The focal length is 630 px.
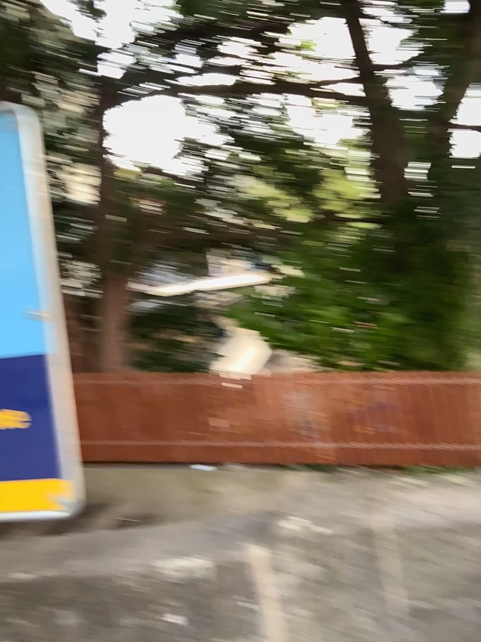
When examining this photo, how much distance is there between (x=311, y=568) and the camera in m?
2.18

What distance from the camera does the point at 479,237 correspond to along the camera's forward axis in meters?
3.46

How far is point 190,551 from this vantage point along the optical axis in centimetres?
236

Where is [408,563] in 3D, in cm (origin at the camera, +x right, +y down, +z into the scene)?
(56, 80, 207)

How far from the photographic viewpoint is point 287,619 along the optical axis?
223 cm

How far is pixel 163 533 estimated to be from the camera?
2.58 m

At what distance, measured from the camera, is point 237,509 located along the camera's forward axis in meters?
2.57

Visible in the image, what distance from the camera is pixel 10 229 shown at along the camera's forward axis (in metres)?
1.94

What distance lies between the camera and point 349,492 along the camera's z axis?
234 centimetres

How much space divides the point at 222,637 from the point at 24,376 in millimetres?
1206

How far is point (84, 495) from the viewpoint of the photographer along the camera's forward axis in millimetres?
1997

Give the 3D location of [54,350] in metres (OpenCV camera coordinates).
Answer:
(-0.56, 0.09, 1.92)

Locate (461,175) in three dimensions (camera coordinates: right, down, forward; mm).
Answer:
(1373, -898, 3901)

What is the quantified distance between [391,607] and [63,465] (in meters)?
1.19

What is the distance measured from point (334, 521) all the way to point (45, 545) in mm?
1299
